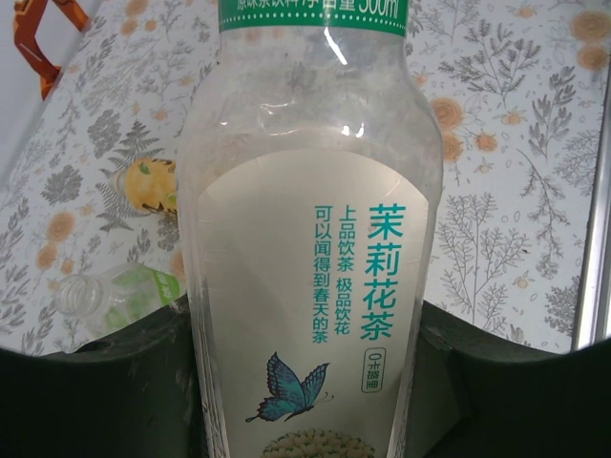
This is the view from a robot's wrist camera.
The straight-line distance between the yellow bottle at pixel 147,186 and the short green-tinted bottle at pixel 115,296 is 6.1 in.
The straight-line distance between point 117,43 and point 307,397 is 25.2 in.
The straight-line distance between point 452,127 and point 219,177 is 15.2 in.
